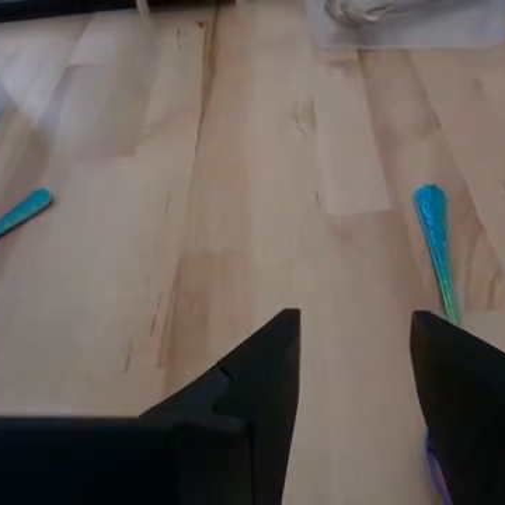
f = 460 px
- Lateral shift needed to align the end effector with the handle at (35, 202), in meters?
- My estimate is 0.209m to the left.
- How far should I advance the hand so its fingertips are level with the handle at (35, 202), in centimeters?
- 21.0cm more.
